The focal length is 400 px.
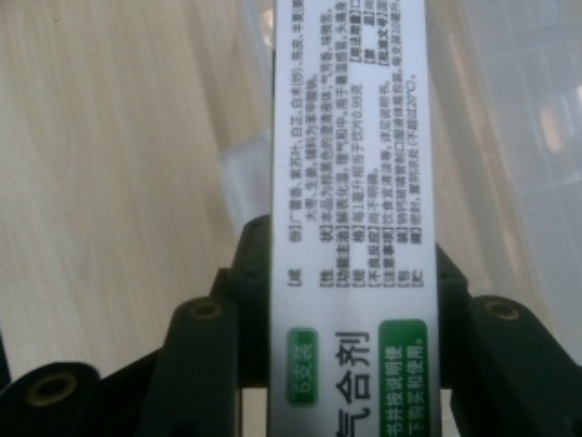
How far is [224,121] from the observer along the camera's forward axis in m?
0.308

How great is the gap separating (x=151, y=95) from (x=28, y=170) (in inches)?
4.10

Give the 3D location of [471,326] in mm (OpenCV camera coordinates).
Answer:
(32, 19, 70)

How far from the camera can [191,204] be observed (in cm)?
30.1

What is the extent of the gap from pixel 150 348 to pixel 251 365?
0.244 metres

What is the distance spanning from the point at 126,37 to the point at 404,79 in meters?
0.288

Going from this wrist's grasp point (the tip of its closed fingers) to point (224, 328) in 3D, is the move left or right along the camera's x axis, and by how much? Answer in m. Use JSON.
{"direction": "left", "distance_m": 0.021}

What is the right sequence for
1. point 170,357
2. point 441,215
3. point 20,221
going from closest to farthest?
point 170,357, point 20,221, point 441,215

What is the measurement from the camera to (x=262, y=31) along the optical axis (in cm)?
31.6

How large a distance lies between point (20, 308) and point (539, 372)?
0.322m

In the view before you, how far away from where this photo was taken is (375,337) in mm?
70

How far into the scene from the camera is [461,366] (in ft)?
0.235

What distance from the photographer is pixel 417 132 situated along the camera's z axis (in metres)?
0.077

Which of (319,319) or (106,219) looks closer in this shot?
(319,319)

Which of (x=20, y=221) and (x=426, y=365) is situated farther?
(x=20, y=221)

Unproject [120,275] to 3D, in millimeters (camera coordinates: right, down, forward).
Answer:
(-126, 42, 291)

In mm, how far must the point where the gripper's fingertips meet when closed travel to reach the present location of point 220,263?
202

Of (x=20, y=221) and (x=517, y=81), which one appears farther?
(x=517, y=81)

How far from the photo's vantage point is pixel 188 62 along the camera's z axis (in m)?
0.306

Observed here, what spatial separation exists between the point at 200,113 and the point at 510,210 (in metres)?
0.276

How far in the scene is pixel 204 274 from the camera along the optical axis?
301 mm

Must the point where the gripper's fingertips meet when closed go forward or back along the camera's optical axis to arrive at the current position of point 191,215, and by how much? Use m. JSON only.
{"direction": "forward", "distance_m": 0.189}

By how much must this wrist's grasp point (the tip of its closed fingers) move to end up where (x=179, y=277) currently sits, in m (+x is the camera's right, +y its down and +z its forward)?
(-0.093, 0.036, 0.185)

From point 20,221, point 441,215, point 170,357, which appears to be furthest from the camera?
point 441,215

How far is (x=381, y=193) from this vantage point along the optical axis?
0.075m

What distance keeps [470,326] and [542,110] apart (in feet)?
1.195

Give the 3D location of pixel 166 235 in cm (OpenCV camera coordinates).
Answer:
(-9.4, 1.3, 29.7)
